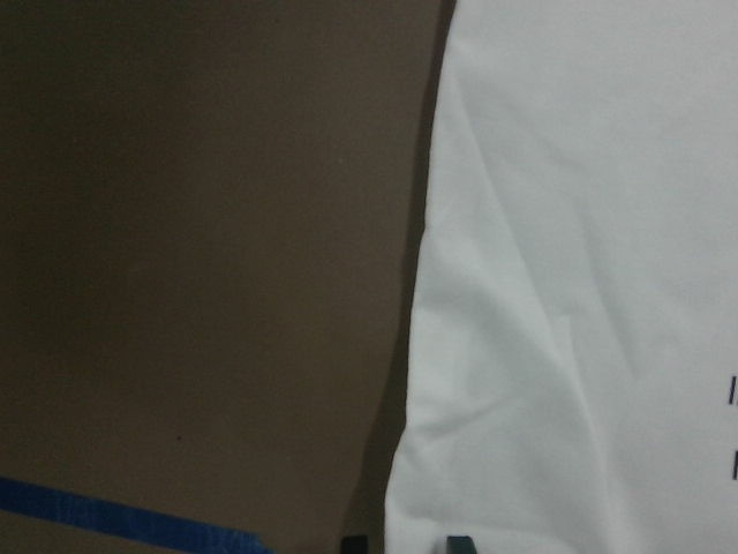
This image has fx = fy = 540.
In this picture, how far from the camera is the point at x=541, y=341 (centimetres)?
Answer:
16.5
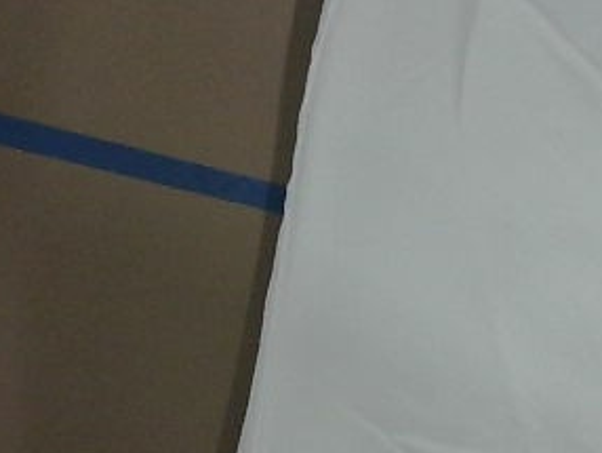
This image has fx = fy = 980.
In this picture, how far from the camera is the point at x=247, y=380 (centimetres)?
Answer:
33.3
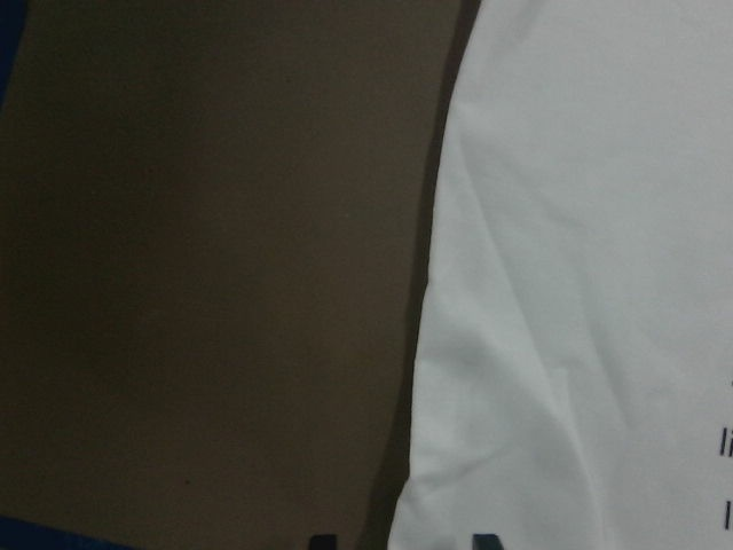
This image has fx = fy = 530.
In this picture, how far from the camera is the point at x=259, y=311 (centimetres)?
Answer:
16.8
